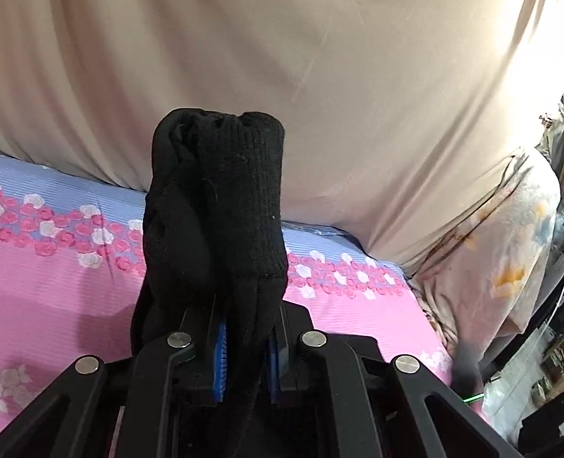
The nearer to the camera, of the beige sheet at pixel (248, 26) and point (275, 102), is the beige sheet at pixel (248, 26).
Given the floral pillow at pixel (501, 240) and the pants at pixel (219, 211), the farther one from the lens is the floral pillow.
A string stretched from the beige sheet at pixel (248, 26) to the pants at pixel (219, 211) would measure 34.0cm.
